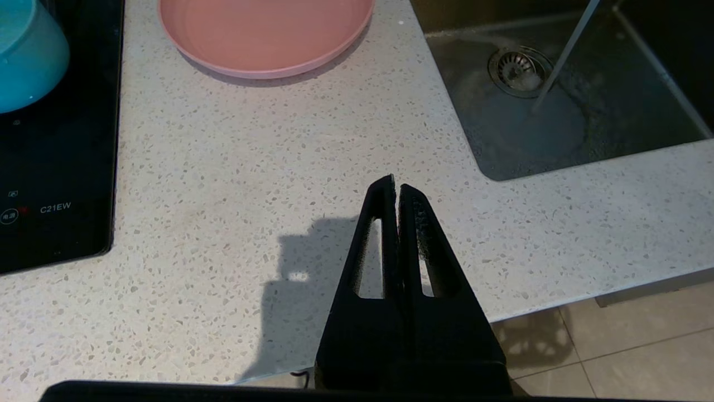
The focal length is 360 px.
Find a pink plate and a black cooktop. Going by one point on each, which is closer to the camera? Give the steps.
Pink plate: at (265, 30), depth ≈ 35.3 cm
Black cooktop: at (56, 167), depth ≈ 29.1 cm
Comparison: 29.1 < 35.3
Closer to the camera: black cooktop
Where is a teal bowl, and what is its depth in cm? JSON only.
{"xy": [25, 52], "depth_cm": 28.3}
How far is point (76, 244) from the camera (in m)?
0.264
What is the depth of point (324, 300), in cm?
25.8
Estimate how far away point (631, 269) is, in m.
0.276
